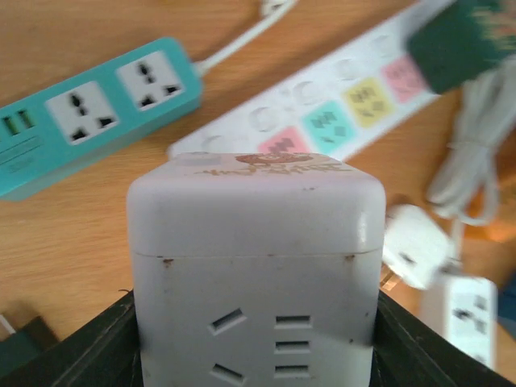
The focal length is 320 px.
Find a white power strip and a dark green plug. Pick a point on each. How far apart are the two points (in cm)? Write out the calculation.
White power strip: at (351, 96), depth ≈ 25.2 cm
Dark green plug: at (470, 36), depth ≈ 21.8 cm
Difference in the image plane ≈ 8.0 cm
Depth difference = 25.2 - 21.8 = 3.4 cm
Total distance = sqrt(difference in the image plane^2 + depth difference^2) = sqrt(8.0^2 + 3.4^2) = 8.7 cm
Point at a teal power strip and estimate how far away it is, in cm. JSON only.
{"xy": [60, 129], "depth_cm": 20.2}
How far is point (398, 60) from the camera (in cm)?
26.4
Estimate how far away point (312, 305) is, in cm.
6.6
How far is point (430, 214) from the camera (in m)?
0.293
